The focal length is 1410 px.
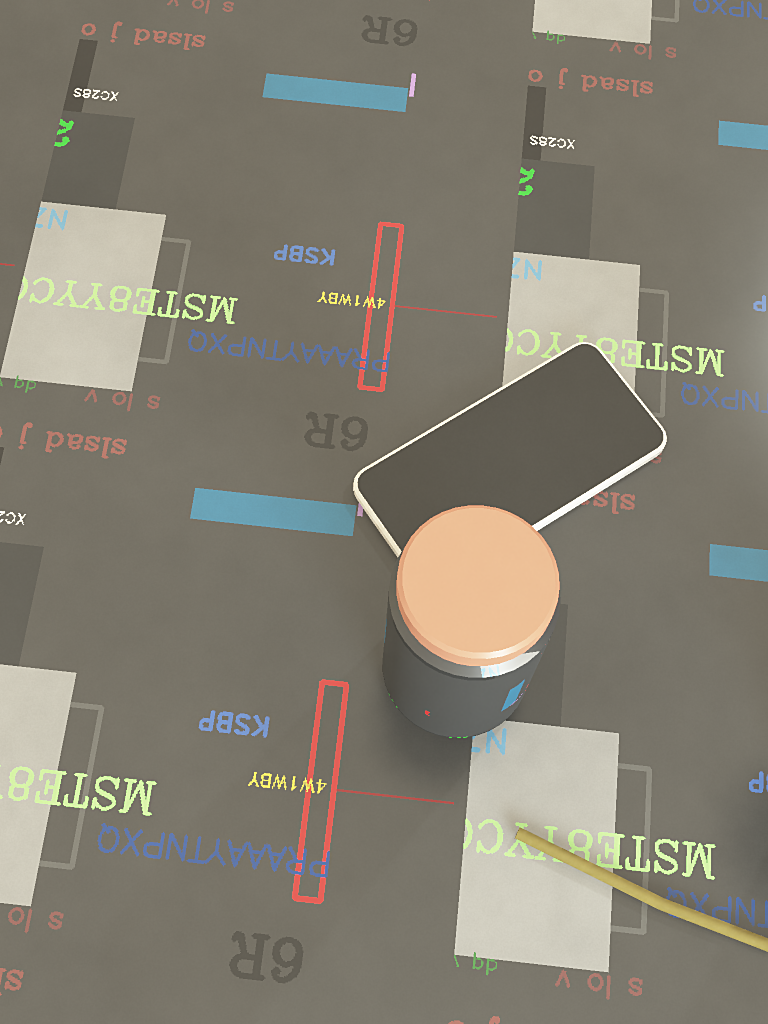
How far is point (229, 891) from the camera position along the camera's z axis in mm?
668

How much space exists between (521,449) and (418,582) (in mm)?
187

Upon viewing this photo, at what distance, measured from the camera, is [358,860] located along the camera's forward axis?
675mm

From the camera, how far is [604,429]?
0.755m

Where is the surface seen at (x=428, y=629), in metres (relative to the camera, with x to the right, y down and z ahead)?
(0.018, 0.048, 0.576)

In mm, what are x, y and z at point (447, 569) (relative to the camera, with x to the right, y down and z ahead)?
(26, 24, 586)

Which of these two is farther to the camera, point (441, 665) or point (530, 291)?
point (530, 291)

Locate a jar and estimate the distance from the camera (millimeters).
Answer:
(468, 619), 578 millimeters

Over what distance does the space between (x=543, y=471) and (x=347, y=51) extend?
30.0cm

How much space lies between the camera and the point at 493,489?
0.740 m

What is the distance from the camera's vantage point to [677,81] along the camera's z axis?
2.800ft

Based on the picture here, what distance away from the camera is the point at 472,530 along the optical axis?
0.593 metres

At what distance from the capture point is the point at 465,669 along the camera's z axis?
588 millimetres

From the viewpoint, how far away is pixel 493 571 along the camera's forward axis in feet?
1.924

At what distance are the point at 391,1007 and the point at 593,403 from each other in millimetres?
327

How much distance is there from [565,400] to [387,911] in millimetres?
283

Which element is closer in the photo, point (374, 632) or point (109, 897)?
point (109, 897)

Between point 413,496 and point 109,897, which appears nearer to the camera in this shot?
point 109,897
